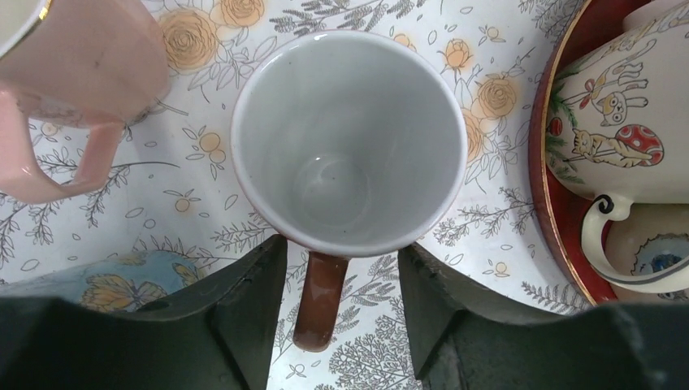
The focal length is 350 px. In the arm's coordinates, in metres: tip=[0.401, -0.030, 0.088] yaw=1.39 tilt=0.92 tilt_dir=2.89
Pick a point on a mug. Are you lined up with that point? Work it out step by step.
Mug: pixel (348, 133)
Going straight down, the gripper lands at: (341, 242)
Error right in the picture ≈ 0.004 m
Error up in the picture ≈ 0.047 m
Picture right, in the arm's axes = (cos(yaw), sin(yaw)) = (cos(1.39), sin(1.39)) = (0.180, 0.984)
Picture up, in the arm's axes = (-sin(yaw), cos(yaw)) = (-0.984, 0.180)
Move = error right × picture right + error up × picture up = 0.004 × (0.180, 0.984) + 0.047 × (-0.984, 0.180) = (-0.046, 0.012) m
Target = tip + move = (0.401, -0.030) + (-0.046, 0.012) = (0.355, -0.018) m
Length of the move = √((-0.046)² + 0.012²) = 0.048 m
Lined up (within 0.02 m)? 0.048 ≥ 0.02, so no
